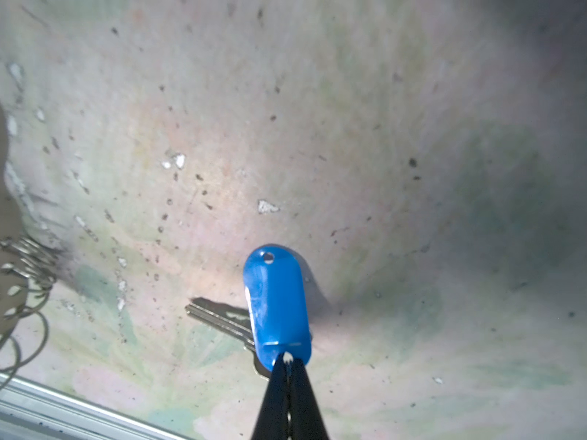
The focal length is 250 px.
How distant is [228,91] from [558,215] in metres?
0.100

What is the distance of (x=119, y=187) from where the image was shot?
81 mm

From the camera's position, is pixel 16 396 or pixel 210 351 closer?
pixel 210 351

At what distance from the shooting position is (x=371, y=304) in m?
0.097

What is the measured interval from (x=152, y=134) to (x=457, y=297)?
11.5 centimetres

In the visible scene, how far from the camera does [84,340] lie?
123mm

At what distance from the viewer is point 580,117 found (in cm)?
6.4

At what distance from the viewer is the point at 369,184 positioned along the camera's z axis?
75 mm

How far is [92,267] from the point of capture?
9.9 centimetres

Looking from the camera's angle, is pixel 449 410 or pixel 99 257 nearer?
pixel 99 257

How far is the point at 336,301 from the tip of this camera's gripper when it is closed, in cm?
3.2

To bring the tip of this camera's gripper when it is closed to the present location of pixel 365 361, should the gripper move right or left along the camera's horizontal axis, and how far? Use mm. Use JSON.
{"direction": "right", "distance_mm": 37}

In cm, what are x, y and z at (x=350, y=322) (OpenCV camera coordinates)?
(2.4, 4.0, 10.2)

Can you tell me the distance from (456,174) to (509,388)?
110 mm

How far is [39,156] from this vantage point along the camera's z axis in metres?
0.078

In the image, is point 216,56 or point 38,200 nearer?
point 216,56

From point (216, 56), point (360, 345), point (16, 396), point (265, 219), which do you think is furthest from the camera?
point (16, 396)

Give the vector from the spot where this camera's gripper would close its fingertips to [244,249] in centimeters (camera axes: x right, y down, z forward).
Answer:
(-1.4, -4.4, -0.3)

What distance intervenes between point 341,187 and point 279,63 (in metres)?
0.035

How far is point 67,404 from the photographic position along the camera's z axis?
0.159 metres

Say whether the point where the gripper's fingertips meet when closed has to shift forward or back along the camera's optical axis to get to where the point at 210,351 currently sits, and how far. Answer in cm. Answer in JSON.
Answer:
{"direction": "forward", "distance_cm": 2.7}

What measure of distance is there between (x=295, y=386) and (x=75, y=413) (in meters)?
0.201

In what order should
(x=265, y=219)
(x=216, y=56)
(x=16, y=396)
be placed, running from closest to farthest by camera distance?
(x=216, y=56) → (x=265, y=219) → (x=16, y=396)

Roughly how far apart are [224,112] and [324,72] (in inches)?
1.09

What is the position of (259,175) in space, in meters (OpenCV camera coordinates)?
(-0.010, -0.012, 0.076)

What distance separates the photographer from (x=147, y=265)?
0.315 ft

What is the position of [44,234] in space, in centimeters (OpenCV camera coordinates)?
(-9.6, 0.5, 9.2)
